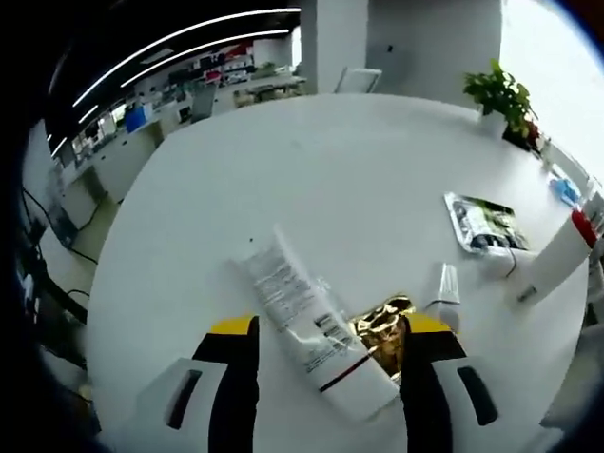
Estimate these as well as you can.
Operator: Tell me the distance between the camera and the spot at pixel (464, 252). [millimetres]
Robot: 173
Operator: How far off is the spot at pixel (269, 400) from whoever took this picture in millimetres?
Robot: 107
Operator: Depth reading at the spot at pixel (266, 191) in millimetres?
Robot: 276
